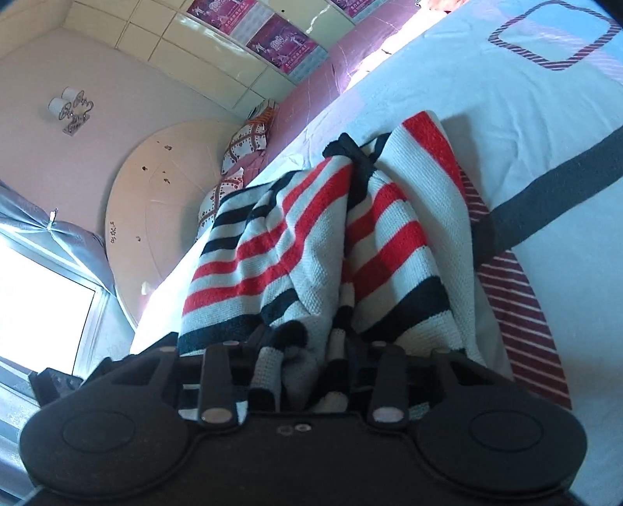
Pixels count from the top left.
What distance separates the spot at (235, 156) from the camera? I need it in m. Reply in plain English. Roughly 1.774 m from the viewpoint.
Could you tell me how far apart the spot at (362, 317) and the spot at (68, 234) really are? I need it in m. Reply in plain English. They're about 1.414 m apart.
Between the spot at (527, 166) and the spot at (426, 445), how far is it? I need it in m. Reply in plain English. I get 0.160 m.
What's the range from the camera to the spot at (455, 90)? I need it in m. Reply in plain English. I'd say 0.190 m.
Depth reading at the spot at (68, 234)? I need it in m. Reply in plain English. Looks like 0.997 m.
